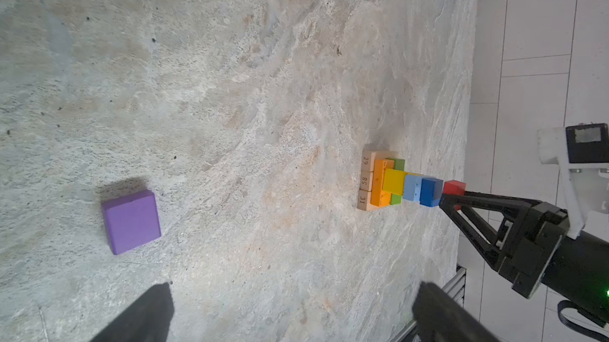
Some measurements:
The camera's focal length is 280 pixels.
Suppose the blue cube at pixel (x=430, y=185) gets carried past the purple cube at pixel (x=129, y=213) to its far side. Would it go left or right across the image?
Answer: Left
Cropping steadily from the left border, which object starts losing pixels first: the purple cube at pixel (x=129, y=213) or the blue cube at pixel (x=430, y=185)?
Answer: The purple cube
